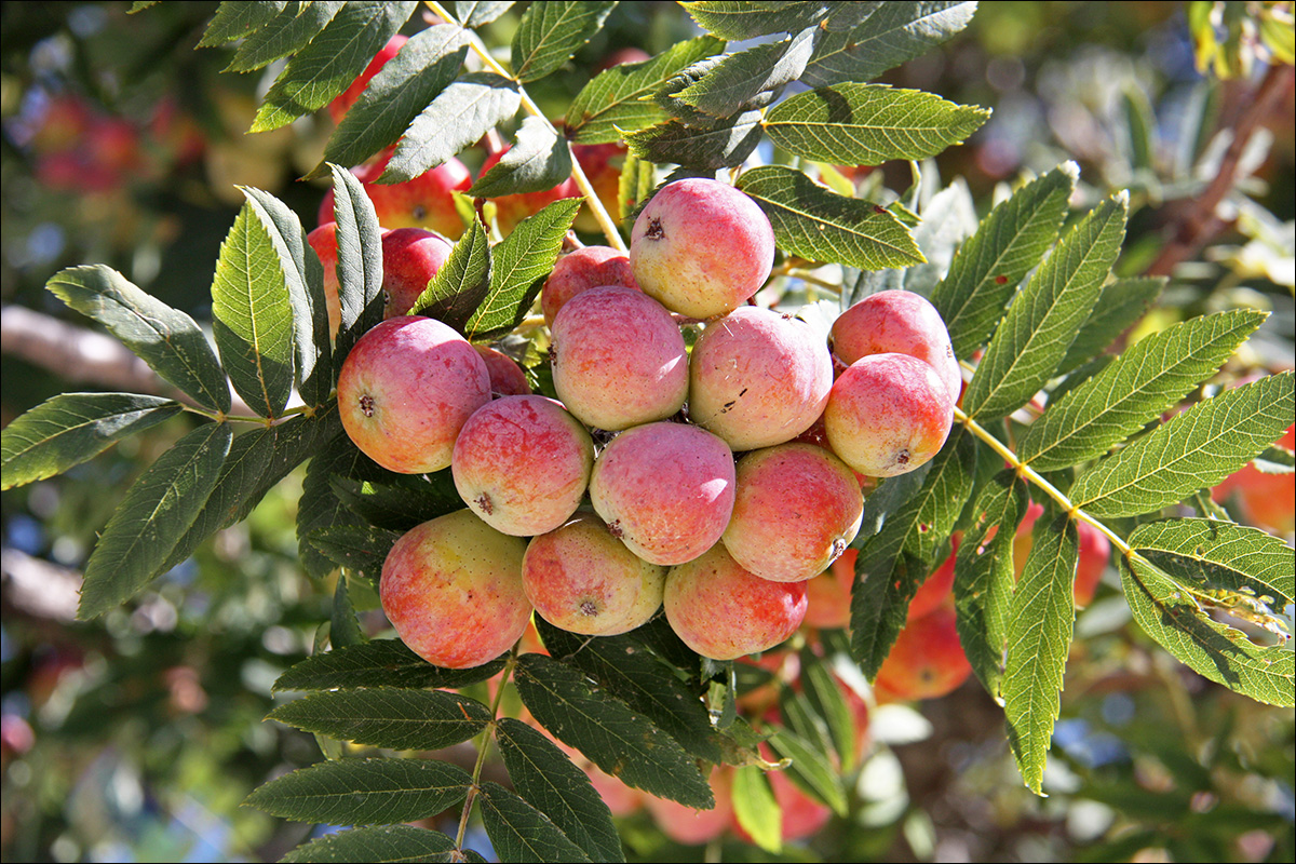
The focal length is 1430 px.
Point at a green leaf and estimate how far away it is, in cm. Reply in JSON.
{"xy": [1041, 644], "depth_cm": 25.3}
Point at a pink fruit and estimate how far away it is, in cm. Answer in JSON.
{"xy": [455, 591], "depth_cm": 24.0}
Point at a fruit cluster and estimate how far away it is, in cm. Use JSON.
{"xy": [649, 437], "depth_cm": 22.8}
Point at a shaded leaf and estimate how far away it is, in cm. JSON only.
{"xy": [363, 791], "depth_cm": 24.9}
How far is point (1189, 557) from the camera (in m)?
0.255
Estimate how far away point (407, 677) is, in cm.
25.9
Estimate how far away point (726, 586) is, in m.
0.239
